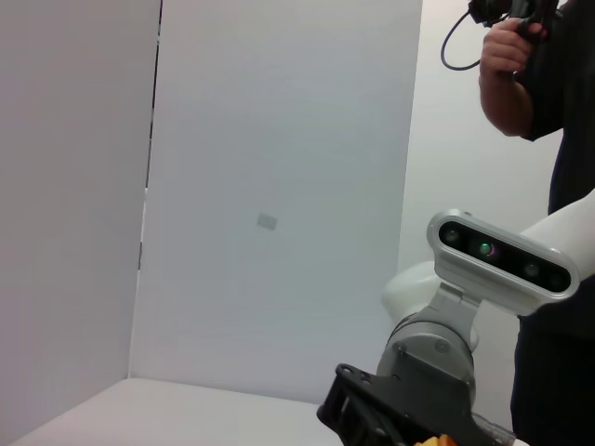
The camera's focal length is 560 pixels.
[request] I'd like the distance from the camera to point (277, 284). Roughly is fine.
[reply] Somewhere near 88 centimeters.
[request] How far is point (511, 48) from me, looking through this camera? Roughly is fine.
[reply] 78 centimeters from the camera.
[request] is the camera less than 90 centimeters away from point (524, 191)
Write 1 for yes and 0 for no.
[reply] 0
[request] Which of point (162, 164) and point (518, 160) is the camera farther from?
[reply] point (518, 160)
